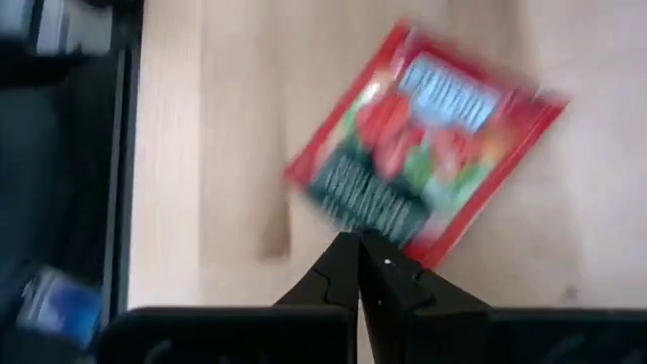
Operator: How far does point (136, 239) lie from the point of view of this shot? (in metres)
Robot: 0.161 m
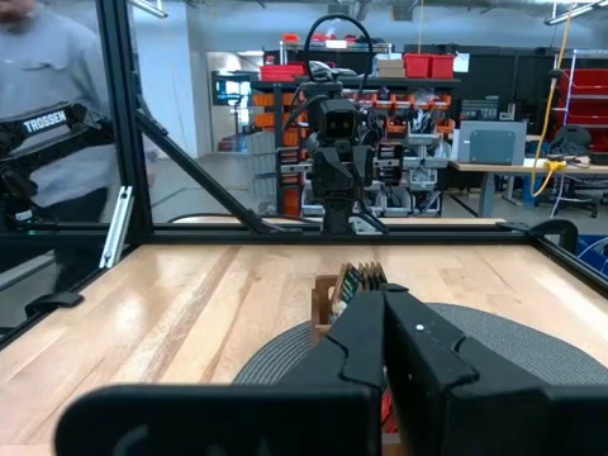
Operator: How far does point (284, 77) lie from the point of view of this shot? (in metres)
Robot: 2.399 m
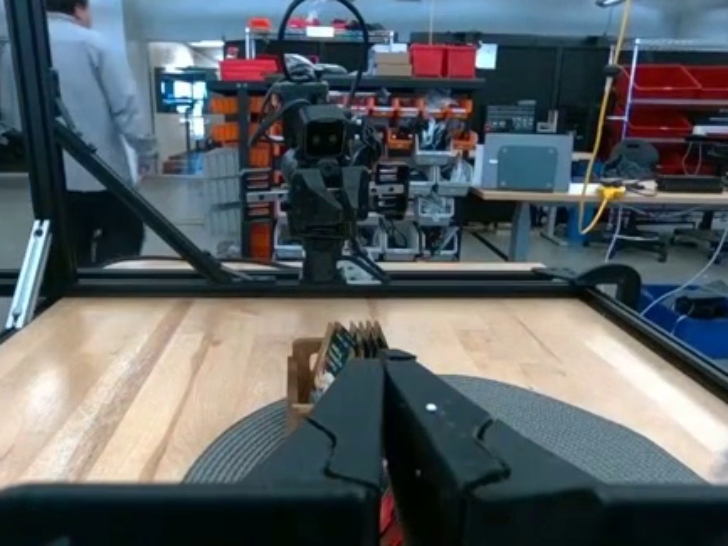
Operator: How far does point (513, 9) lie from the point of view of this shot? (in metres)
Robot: 4.226 m
